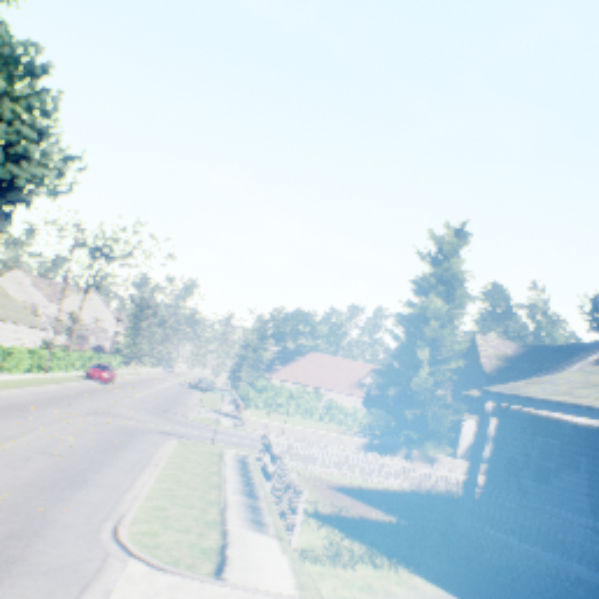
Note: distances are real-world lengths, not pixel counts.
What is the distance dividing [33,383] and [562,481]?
35.3 meters

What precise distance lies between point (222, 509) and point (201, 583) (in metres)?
6.52

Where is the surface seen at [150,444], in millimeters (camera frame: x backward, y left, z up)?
(-29784, 5773, -5866)

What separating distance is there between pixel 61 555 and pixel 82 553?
1.43 feet

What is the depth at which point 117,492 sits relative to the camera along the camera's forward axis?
18.6 metres

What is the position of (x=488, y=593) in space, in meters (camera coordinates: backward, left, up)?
(-15.32, -4.10, -6.39)

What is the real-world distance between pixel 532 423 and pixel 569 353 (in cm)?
3537

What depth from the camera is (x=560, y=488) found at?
72.3 feet

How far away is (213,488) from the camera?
21.4m

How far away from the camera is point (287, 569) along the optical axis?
1375 cm

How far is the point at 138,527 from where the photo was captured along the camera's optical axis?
14.9 m

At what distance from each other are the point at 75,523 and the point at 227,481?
8884mm

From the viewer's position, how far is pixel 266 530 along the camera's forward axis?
17016mm

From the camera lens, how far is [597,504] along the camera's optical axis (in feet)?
67.7

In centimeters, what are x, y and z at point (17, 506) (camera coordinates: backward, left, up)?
(-1518, 556, -422)

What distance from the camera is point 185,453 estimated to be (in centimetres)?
2810

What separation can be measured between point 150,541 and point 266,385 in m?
61.9

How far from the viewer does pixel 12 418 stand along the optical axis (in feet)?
95.5
